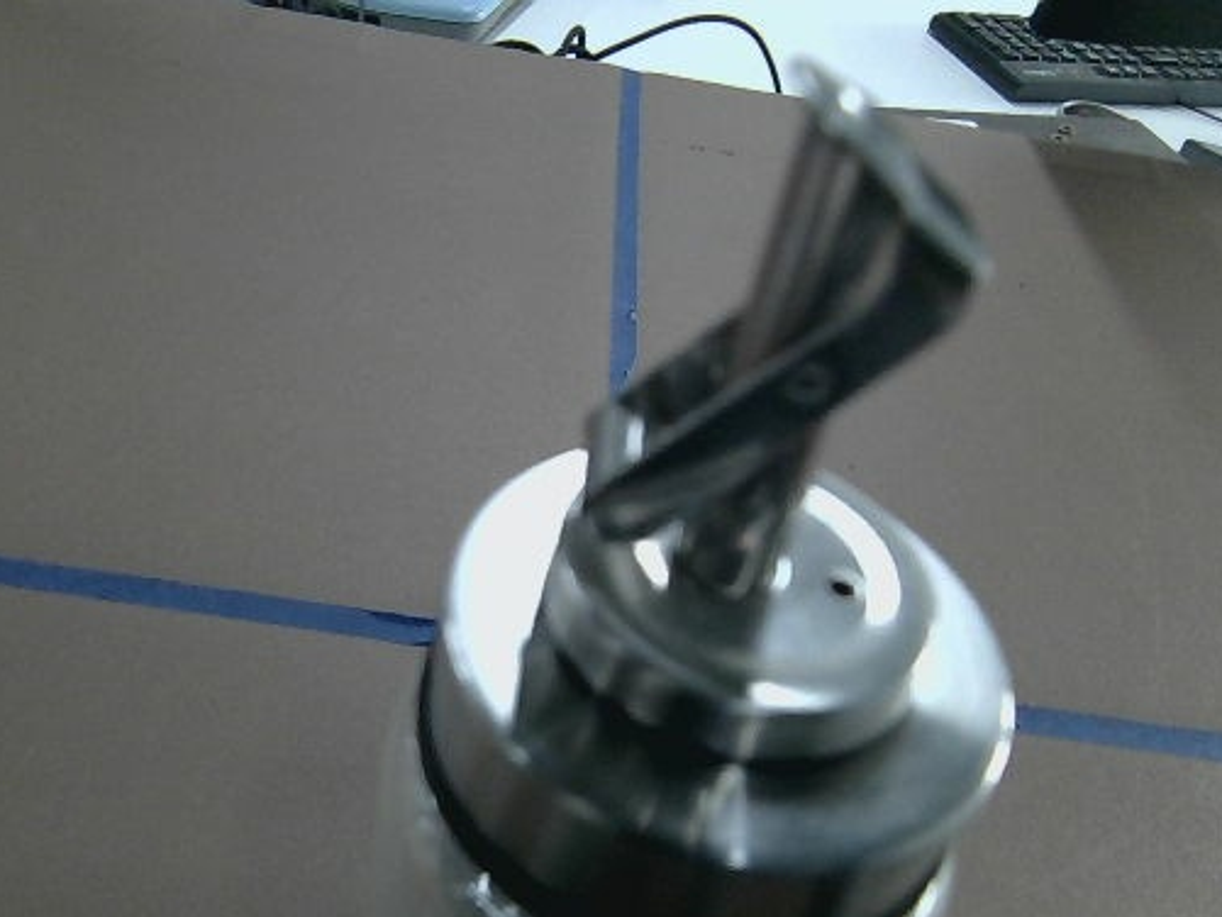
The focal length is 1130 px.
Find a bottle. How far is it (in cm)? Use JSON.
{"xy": [701, 737], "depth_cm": 10.1}
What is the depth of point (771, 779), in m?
0.101
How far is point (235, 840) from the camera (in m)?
0.260
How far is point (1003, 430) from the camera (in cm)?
41.1
